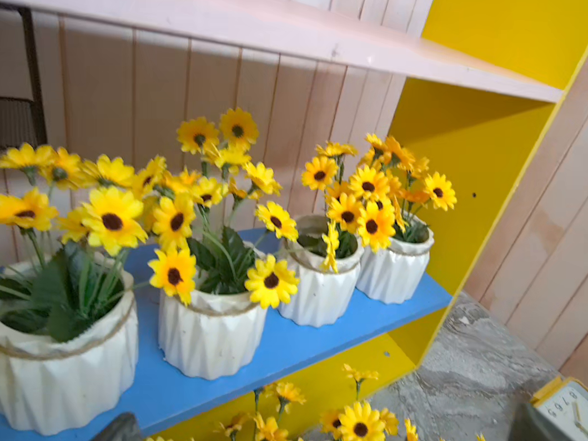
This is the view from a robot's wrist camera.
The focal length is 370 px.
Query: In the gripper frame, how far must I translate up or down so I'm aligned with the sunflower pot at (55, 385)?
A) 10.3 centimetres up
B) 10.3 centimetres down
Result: B)
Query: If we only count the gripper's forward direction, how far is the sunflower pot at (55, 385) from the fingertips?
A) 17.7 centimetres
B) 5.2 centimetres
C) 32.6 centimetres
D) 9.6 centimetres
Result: D)
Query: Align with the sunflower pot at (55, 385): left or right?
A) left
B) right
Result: A)
